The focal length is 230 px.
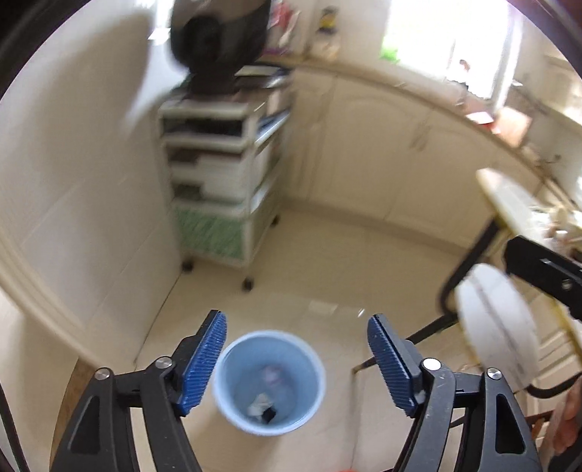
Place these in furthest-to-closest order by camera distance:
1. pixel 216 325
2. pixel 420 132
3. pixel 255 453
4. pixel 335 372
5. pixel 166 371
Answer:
pixel 420 132 > pixel 335 372 > pixel 255 453 > pixel 216 325 > pixel 166 371

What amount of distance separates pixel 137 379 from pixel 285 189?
1.275 metres

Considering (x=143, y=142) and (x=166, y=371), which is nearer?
(x=166, y=371)

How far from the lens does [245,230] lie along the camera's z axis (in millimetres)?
832

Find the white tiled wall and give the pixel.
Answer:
(87, 142)

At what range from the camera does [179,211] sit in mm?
838

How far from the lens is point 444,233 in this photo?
3.935 feet

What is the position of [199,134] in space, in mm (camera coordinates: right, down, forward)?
(-266, -301, 620)

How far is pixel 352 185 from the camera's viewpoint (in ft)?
3.881

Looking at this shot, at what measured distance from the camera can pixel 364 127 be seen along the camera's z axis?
0.961 meters

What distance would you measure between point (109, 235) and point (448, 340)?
1362 millimetres

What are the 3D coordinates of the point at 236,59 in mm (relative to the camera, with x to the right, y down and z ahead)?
(-127, -412, 433)

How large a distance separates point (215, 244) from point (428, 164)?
1.032 metres

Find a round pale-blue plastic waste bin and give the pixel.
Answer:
[235, 392]

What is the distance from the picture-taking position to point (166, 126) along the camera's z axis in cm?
61.5

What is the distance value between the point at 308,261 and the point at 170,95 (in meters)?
0.880

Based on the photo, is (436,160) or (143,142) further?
(436,160)

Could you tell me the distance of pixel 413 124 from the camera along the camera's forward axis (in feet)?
2.900

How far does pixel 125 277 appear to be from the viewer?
600mm

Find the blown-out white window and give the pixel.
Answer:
[446,32]
